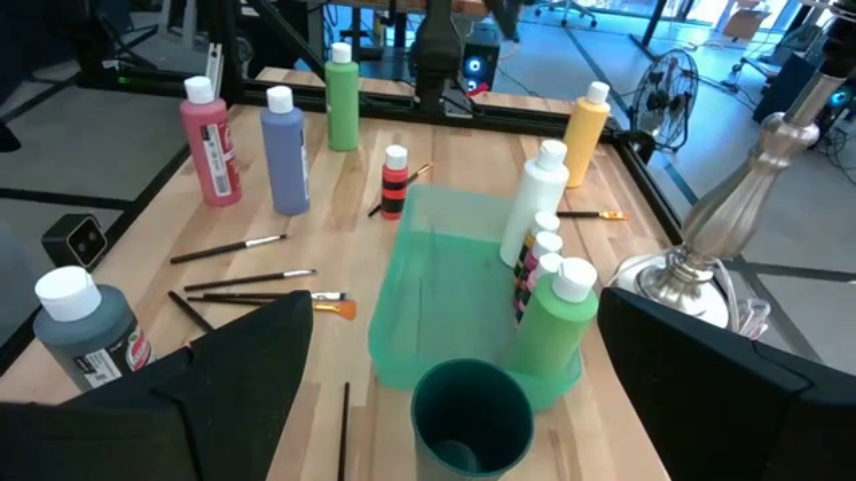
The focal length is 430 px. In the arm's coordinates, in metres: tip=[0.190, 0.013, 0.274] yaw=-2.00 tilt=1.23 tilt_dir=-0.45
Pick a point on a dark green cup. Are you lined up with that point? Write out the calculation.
Dark green cup: pixel (471, 409)
Spot straight below the gripper: below the picture
Error right in the picture ≈ 0.040 m
Error up in the picture ≈ 0.102 m
Picture right, in the arm's axes = (cos(yaw), sin(yaw)) = (cos(-2.00), sin(-2.00)) = (-0.416, -0.909)
Picture up, in the arm's axes = (-sin(yaw), cos(yaw)) = (0.909, -0.416)
Move = error right × picture right + error up × picture up = 0.040 × (-0.416, -0.909) + 0.102 × (0.909, -0.416) = (0.076, -0.079) m
Goal = tip + move = (0.190, 0.013) + (0.076, -0.079) = (0.266, -0.066) m
Length of the move = √(0.076² + (-0.079)²) = 0.110 m
Lined up (within 0.02 m)? 0.110 ≥ 0.02, so no
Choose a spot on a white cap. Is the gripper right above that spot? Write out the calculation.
White cap: pixel (67, 289)
Spot straight below the gripper: below the picture
Error right in the picture ≈ -0.218 m
Error up in the picture ≈ 0.101 m
Picture right, in the arm's axes = (cos(yaw), sin(yaw)) = (cos(-2.00), sin(-2.00)) = (-0.416, -0.909)
Picture up, in the arm's axes = (-sin(yaw), cos(yaw)) = (0.909, -0.416)
Move = error right × picture right + error up × picture up = -0.218 × (-0.416, -0.909) + 0.101 × (0.909, -0.416) = (0.182, 0.156) m
Goal = tip + move = (0.190, 0.013) + (0.182, 0.156) = (0.372, 0.169) m
Length of the move = √(0.182² + 0.156²) = 0.240 m
Lined up (within 0.02 m)? 0.240 ≥ 0.02, so no
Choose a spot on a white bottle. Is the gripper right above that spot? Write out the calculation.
White bottle: pixel (539, 189)
Spot straight below the gripper: below the picture
Error right in the picture ≈ 0.120 m
Error up in the picture ≈ 0.314 m
Picture right, in the arm's axes = (cos(yaw), sin(yaw)) = (cos(-2.00), sin(-2.00)) = (-0.416, -0.909)
Picture up, in the arm's axes = (-sin(yaw), cos(yaw)) = (0.909, -0.416)
Move = error right × picture right + error up × picture up = 0.120 × (-0.416, -0.909) + 0.314 × (0.909, -0.416) = (0.236, -0.240) m
Goal = tip + move = (0.190, 0.013) + (0.236, -0.240) = (0.426, -0.227) m
Length of the move = √(0.236² + (-0.240)²) = 0.337 m
Lined up (within 0.02 m)? 0.337 ≥ 0.02, so no
